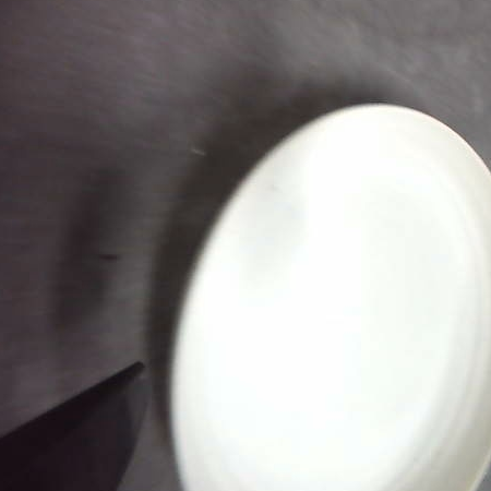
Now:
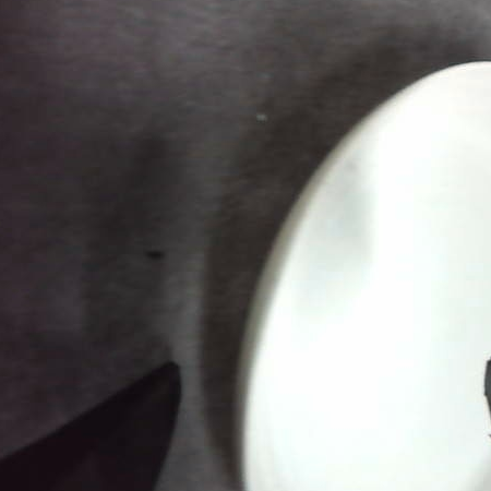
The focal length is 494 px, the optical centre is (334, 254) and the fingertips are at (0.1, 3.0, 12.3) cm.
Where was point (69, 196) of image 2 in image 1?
[40, 210]
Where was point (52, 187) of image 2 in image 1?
[27, 203]
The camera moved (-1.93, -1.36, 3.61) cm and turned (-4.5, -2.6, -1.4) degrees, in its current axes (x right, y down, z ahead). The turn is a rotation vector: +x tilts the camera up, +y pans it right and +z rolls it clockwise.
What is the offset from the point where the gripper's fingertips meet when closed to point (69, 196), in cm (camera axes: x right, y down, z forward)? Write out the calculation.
Same point in image 1: (40, 210)
Lens distortion: small
Corrected for the turn = (40, 210) rotated by (4.5, 2.6, 1.4) degrees = (68, 165)
Shift in y = 165 - 196 = -31 px
Pixels from centre = 165 - 254 = -89 px
Depth = (focal length * move down - pixels from centre * move ahead) / shift = (494 * (-1.36) - (-89) * 3.61) / (-31) = (-671.84 - (-321.29)) / (-31) = -350.55 / (-31) = 11.3 cm
Right of the camera = (x - centre x) * depth / focal length = (69 - 334) * 11.3 / 494 = -6.1 cm
Down from the camera = (y - centre y) * depth / focal length = (196 - 254) * 11.3 / 494 = -1.3 cm
Offset = (right, down, depth) - fingertips = (-6.1, -1.3, 11.3) - (0.1, 3.0, 12.3) = (-6.2, -4.3, -1.0) cm
Between the fingers? no
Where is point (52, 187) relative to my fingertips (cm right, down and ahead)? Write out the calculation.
Same point in image 1: (27, 203)
Lens distortion: small
Corrected for the turn = (27, 203) rotated by (4.5, 2.6, 1.4) degrees = (56, 158)
Shift in y = 158 - 187 = -29 px
Pixels from centre = 158 - 254 = -96 px
Depth = (focal length * move down - pixels from centre * move ahead) / shift = (494 * (-1.36) - (-96) * 3.61) / (-29) = (-671.84 - (-346.56)) / (-29) = -325.28 / (-29) = 11.2 cm
Right of the camera = (x - centre x) * depth / focal length = (52 - 334) * 11.2 / 494 = -6.4 cm
Down from the camera = (y - centre y) * depth / focal length = (187 - 254) * 11.2 / 494 = -1.5 cm
Offset = (right, down, depth) - fingertips = (-6.4, -1.5, 11.2) - (0.1, 3.0, 12.3) = (-6.5, -4.5, -1.1) cm
Between the fingers? no
